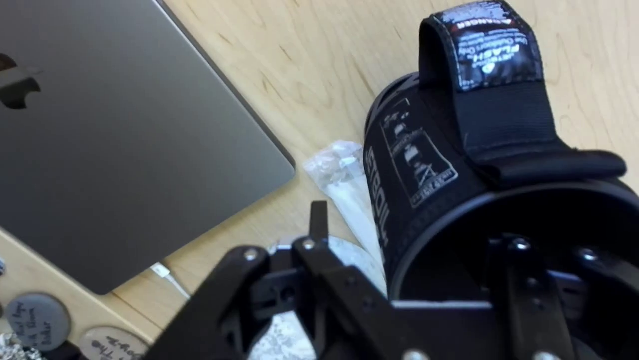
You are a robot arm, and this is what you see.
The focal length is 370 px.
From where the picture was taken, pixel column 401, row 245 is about 14.2cm away.
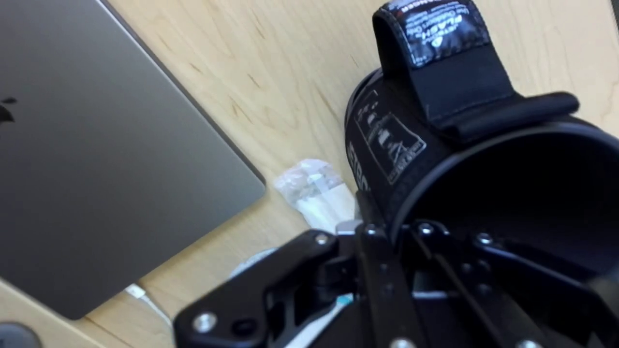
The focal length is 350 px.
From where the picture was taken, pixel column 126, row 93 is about 26.6cm away.
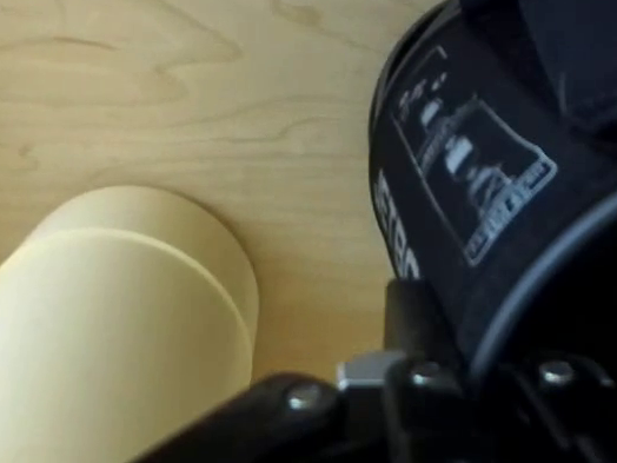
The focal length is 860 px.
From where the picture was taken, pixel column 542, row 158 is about 14.8cm away.
